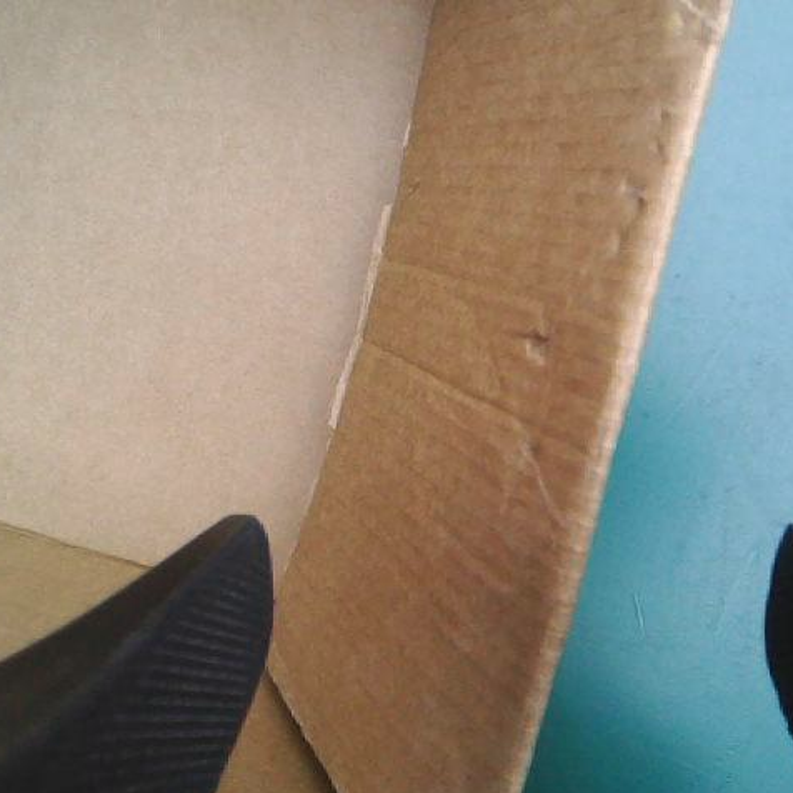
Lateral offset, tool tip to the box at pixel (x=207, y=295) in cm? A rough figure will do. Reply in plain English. Looks like 9 cm to the left.
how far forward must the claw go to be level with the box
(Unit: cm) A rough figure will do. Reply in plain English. 12 cm from the fingertips.
